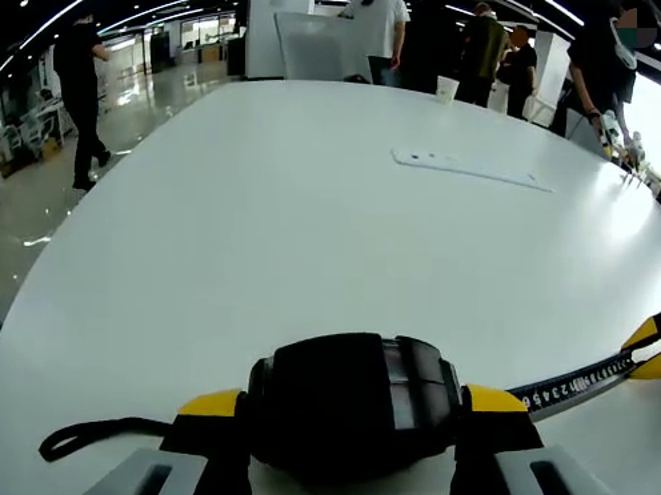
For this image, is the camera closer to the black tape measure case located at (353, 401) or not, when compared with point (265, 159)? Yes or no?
yes
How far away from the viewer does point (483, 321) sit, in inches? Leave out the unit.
7.4
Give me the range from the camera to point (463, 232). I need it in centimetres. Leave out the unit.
26.5
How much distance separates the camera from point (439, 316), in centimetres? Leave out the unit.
19.1
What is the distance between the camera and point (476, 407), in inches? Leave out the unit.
3.0
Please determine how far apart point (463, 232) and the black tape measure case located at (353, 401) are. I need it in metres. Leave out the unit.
0.242
